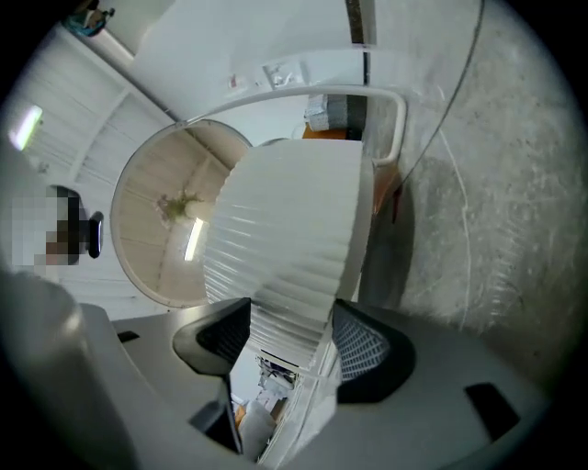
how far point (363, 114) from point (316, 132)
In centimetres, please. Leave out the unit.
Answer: 45.8
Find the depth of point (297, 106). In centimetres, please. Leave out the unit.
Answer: 122.4
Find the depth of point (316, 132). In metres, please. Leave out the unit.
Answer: 1.072
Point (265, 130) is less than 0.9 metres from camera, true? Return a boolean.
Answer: false
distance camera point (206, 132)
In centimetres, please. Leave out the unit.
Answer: 183.5
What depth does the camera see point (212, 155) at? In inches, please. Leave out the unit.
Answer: 91.7
